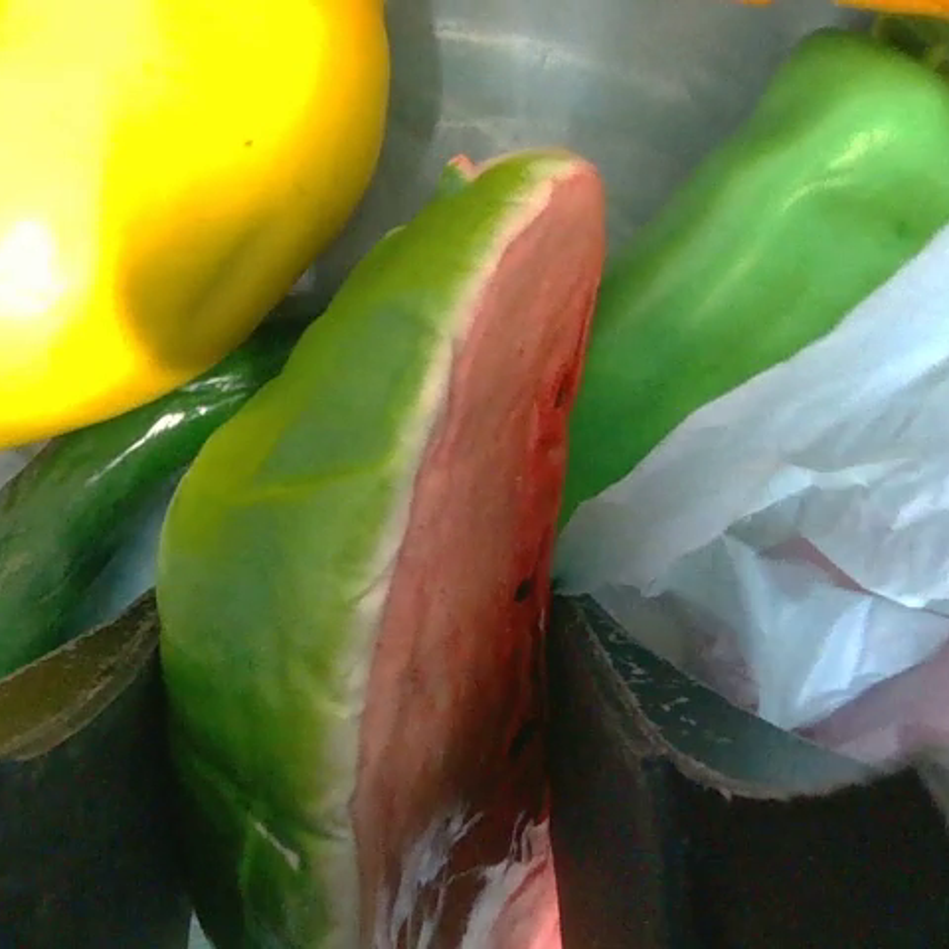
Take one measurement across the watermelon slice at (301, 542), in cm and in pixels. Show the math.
True span ≈ 4.8 cm
Endpoints: (163, 533), (548, 559)
Span in the image = sqrt((548 - 163)^2 + (559 - 533)^2) = 386 px
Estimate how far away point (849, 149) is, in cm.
10.5
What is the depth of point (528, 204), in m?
0.09
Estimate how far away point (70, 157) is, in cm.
9.7
